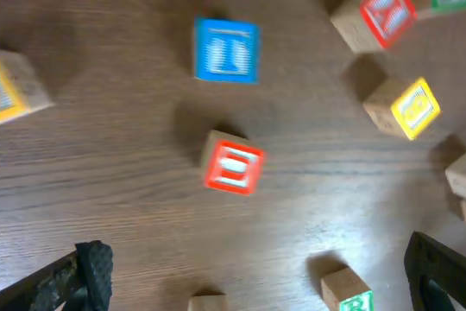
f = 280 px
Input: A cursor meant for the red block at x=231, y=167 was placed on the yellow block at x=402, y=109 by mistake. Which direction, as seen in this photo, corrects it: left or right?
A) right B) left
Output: B)
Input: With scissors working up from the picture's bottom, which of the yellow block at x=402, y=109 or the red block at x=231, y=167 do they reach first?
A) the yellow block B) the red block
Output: B)
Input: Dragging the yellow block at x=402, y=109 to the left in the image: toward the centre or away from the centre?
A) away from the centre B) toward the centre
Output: B)
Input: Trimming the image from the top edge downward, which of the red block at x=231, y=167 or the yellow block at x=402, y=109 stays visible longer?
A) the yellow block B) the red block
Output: B)
